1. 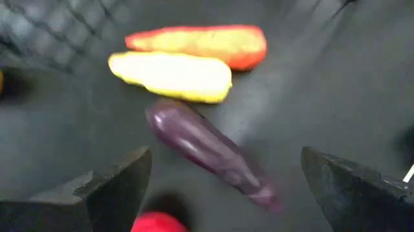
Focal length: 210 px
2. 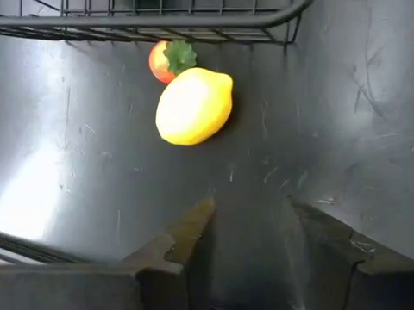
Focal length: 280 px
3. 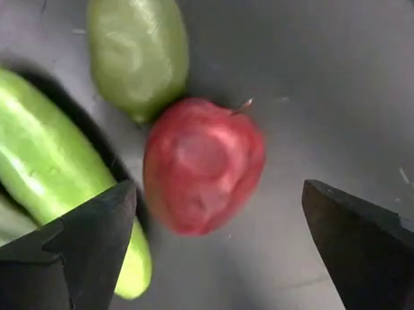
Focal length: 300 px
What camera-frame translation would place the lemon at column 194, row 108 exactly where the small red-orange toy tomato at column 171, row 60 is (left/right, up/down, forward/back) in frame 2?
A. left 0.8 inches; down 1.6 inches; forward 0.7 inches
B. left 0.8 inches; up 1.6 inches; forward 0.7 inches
B. left 0.8 inches; up 1.6 inches; forward 0.7 inches
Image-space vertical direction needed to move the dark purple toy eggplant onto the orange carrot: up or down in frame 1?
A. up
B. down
A. up
